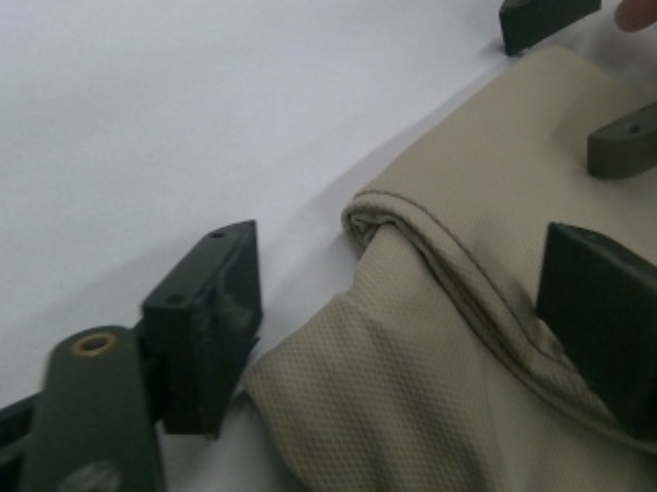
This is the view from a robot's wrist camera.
* **point-to-point distance the surface at 327,208–the surface at 600,78 (m):** 0.128
* **the surface at 56,134 vs the surface at 600,78 farther:** surface at 600,78
* **the surface at 194,240 distance to camera (m):** 0.107
* **estimated depth of the surface at 430,62 (m):** 0.160
* **distance camera to the surface at 327,208 (m):** 0.120
